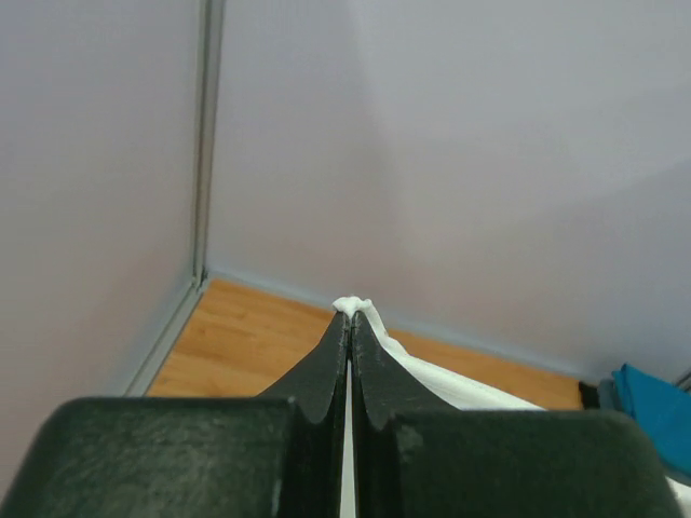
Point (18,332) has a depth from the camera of 43.4 cm.
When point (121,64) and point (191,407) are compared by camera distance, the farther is point (121,64).
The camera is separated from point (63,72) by 39.2 cm.
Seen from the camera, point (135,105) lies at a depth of 53.1 cm.
